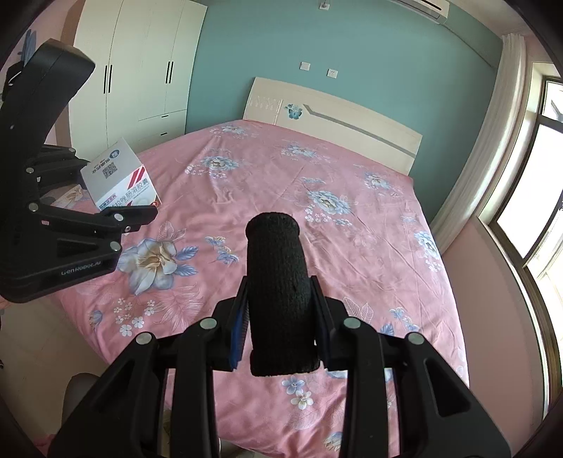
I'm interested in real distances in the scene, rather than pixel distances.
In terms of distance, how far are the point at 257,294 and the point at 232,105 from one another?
2553 mm

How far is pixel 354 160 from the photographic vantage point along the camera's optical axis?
5.623 feet

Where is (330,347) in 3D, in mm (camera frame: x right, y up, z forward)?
(18, -41, 66)

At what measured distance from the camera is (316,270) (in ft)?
2.15

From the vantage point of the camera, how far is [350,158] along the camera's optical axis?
5.654 ft

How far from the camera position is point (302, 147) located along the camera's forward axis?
1.64m

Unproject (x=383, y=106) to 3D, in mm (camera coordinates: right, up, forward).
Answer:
(988, 1178, 1635)

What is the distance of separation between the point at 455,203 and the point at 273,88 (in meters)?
2.09

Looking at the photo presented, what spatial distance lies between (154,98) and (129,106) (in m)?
0.34

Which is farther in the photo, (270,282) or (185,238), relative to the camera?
(185,238)

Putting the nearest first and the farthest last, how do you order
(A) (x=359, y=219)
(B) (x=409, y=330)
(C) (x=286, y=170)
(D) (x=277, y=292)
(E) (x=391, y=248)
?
(D) (x=277, y=292) < (B) (x=409, y=330) < (E) (x=391, y=248) < (A) (x=359, y=219) < (C) (x=286, y=170)

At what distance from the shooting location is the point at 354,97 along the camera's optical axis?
66.50 inches

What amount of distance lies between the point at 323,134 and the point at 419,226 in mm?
1303

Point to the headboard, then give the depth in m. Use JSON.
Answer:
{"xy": [331, 116], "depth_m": 1.821}

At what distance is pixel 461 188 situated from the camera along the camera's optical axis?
143.9 cm

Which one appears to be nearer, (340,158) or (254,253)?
(254,253)

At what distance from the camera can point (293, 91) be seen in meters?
1.80

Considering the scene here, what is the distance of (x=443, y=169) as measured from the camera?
1.68 meters
